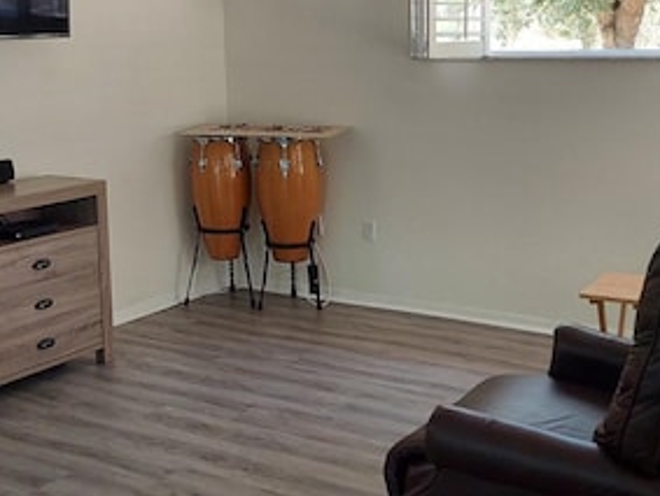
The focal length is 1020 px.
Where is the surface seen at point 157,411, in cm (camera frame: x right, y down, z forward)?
(-70, 65, 419)

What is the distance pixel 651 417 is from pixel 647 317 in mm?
213

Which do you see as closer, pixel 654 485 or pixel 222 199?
pixel 654 485

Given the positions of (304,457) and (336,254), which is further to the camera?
(336,254)

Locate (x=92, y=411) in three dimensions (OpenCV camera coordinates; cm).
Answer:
(-96, 65, 421)

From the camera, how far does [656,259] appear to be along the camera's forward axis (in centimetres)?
223

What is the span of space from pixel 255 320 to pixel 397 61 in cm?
156

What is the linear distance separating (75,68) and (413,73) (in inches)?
67.5

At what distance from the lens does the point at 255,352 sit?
16.1 ft

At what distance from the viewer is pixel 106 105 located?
5.18m

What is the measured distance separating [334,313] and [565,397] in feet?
9.05

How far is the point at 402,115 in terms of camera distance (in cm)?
534

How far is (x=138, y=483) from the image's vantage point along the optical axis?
3548 mm

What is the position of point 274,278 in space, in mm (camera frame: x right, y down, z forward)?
(-327, 171, 6008)

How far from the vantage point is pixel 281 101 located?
574 centimetres

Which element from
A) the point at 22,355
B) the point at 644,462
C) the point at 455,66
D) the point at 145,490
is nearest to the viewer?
the point at 644,462

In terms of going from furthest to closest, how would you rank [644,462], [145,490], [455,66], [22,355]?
[455,66] > [22,355] > [145,490] > [644,462]

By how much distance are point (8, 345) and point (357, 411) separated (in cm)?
147

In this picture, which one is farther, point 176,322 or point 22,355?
point 176,322

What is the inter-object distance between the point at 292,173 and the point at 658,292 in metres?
3.28

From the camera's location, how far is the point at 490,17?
16.5 feet

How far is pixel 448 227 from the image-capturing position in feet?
17.4

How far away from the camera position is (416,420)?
4.04 m
